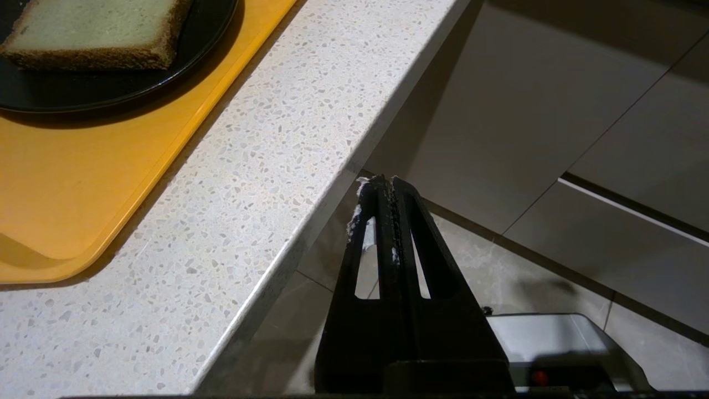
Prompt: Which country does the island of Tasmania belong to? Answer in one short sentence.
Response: Tasmania belongs to Australia.

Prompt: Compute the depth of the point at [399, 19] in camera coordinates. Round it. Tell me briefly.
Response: The point at [399, 19] has a depth from the camera of 11 inches.

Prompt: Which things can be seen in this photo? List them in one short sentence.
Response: There is a slice of bread on a black plate, a yellow-orange tray, a speckled white counter, a black gripper, pale cabinets and a tiled floor.

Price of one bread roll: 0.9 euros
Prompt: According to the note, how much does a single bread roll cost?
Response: 0.9 euros

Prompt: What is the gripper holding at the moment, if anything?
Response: Nothing; its jaws are closed.

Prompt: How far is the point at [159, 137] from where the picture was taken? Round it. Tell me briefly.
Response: In this image, the depth of the point at [159, 137] is roughly 9 inches.

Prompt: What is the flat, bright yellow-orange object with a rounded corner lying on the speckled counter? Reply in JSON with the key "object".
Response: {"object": "tray"}

